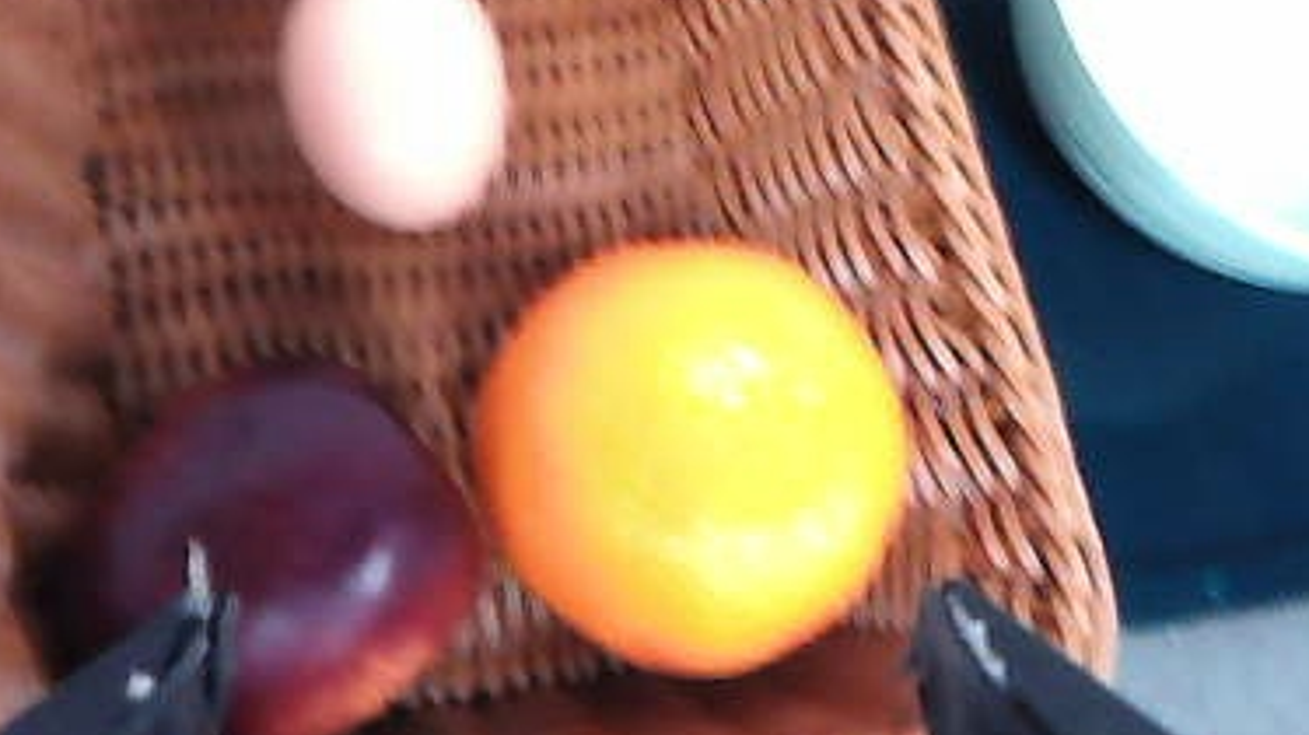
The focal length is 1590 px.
The orange at (691, 414) — how wide is it in reality (millimetres)? Digits only. 76
Depth of the egg at (393, 71) from the viewer (millimetres)? Digits only. 297
I want to know how far the egg at (393, 71) is from the orange at (691, 414). Measure in millimetres. Digits only. 87
